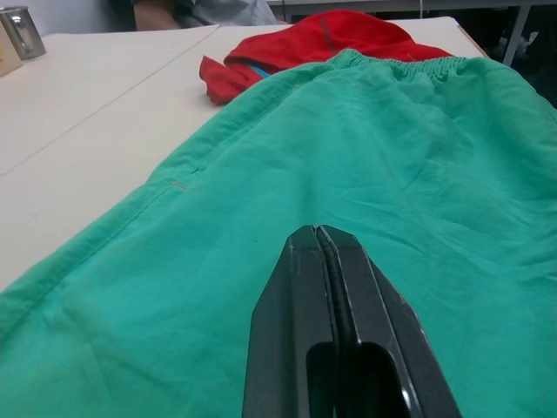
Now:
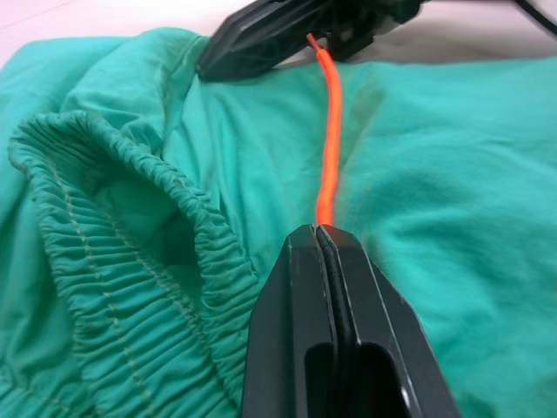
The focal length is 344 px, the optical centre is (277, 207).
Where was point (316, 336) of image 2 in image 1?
on the gripper
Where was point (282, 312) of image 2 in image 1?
on the gripper
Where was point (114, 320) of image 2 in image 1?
out of view
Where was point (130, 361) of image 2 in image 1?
out of view
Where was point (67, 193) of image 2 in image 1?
out of view
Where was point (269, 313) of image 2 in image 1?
on the gripper
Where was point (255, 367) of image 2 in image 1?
on the gripper
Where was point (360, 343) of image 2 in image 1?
on the gripper
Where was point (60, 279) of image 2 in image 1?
out of view
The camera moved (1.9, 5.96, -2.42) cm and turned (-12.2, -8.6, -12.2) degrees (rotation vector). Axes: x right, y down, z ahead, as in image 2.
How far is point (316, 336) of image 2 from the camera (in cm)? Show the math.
In image 1: it moves with the camera, so can't triangulate
Depth: about 5.7 cm
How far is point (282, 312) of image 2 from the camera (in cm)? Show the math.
In image 1: it moves with the camera, so can't triangulate
Depth: about 6.3 cm
